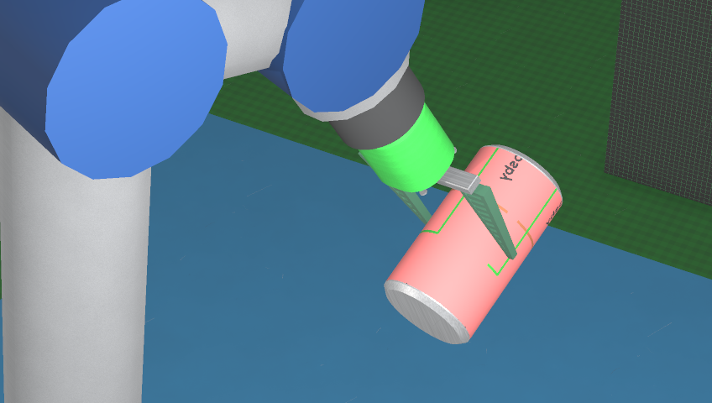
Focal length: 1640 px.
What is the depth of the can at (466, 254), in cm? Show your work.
True size ≈ 13.3 cm
Edge pixels: (416, 326), (533, 161)
Apparent size = √((533 − 416)² + (326 − 161)²) = 202 px
Distance from the camera = focal length × true size / apparent size = 1640 × 13.3 / 202 = 108.0 cm
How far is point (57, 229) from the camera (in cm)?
79.3
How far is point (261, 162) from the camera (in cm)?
172.5
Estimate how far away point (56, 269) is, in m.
0.807
